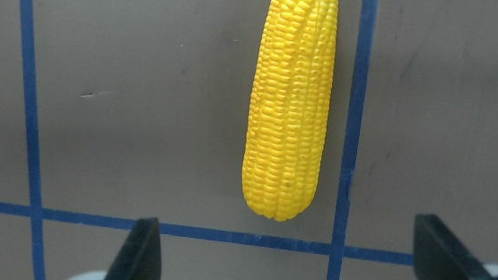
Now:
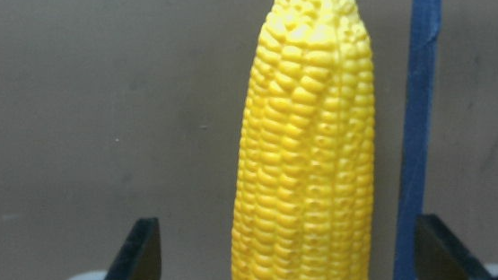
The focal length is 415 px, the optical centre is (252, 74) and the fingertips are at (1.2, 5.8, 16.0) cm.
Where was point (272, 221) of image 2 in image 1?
[276, 80]
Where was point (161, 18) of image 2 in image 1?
out of view
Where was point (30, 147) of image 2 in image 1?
[125, 47]
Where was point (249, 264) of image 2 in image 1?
[260, 108]
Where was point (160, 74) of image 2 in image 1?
[213, 6]
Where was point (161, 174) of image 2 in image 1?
[207, 69]
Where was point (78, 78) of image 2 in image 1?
[162, 5]
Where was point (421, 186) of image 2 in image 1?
[364, 86]
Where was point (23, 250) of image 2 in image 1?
[109, 116]
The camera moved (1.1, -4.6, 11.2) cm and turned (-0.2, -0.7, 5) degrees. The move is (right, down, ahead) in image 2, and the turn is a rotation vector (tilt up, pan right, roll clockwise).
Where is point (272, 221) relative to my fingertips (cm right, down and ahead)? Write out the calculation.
In image 1: (276, 80)
Lens distortion: small
Without the rotation = (276, 80) rotated by (0.2, 0.7, -5) degrees = (281, 76)
Disparity in y = 76 - 221 = -145 px
Pixels from centre = 76 - 74 = 2 px
Depth = (focal length * move down - pixels from centre * move ahead) / disparity = (415 * (-4.6) - 2 * 11.2) / (-145) = (-1909 - 22.4) / (-145) = -1931.4 / (-145) = 13.3 cm
Right of the camera = (x - centre x) * depth / focal length = (272 - 252) * 13.3 / 415 = 0.6 cm
Down from the camera = (y - centre y) * depth / focal length = (221 - 74) * 13.3 / 415 = 4.7 cm
From the fingertips = (right, down, depth) - fingertips = (0.6, 4.7, 13.3) - (1.2, 5.8, 16.0) = (-0.6, -1.1, -2.7) cm
Between the fingers? maybe
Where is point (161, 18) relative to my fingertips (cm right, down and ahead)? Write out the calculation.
In image 1: out of view, so can't triangulate
Depth by eye ≈ 16.6 cm
Right of the camera = (x - centre x) * depth / focal length = (161 - 252) * 16.6 / 415 = -3.6 cm
Down from the camera = (y - centre y) * depth / focal length = (18 - 74) * 16.6 / 415 = -2.2 cm
From the fingertips = (right, down, depth) - fingertips = (-3.6, -2.2, 16.6) - (1.2, 5.8, 16.0) = (-4.8, -8.0, 0.6) cm
Between the fingers? no
